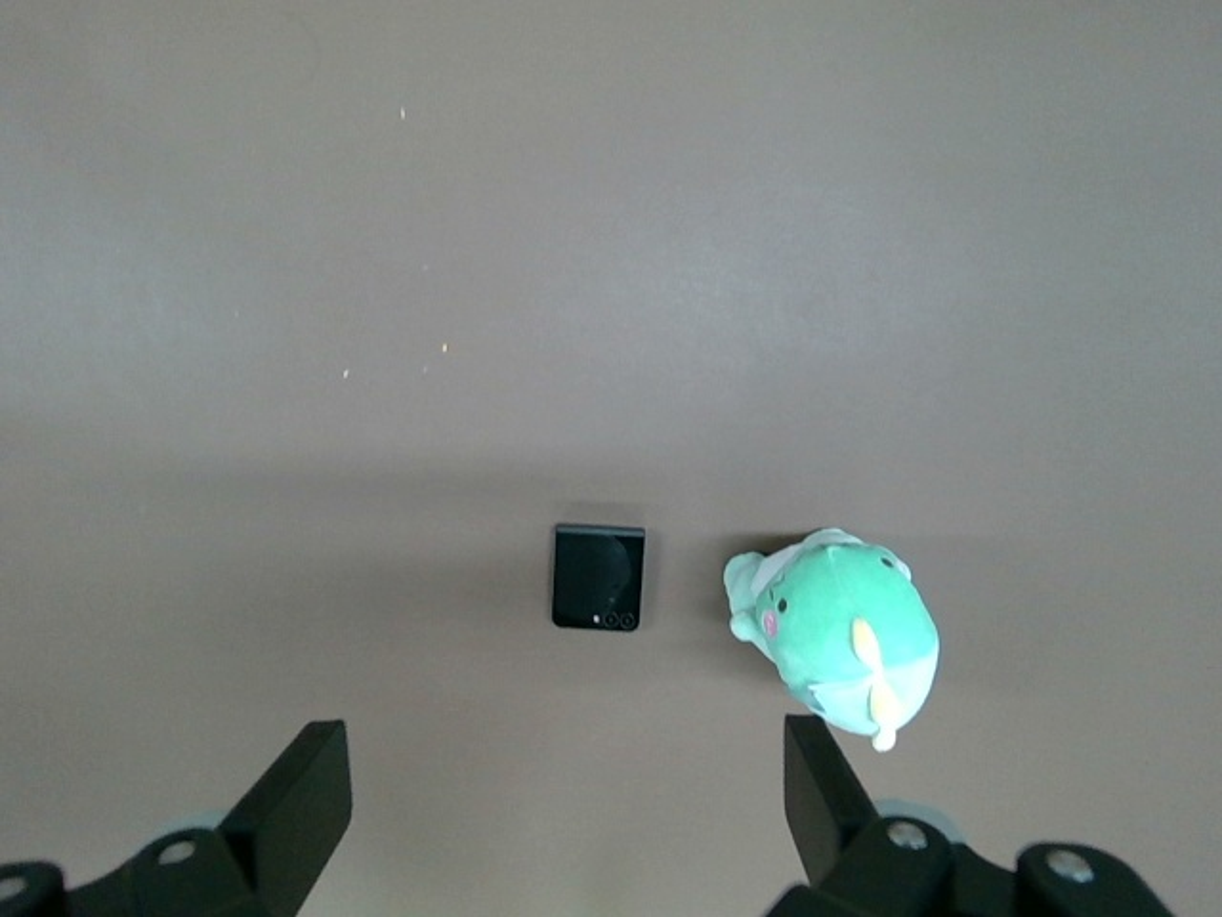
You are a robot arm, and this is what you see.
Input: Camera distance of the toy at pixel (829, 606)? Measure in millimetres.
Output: The camera sees the toy at pixel (829, 606) at a depth of 419 millimetres.
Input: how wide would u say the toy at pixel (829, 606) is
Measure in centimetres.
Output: Width-wise, the toy at pixel (829, 606) comes in at 10.0 centimetres.
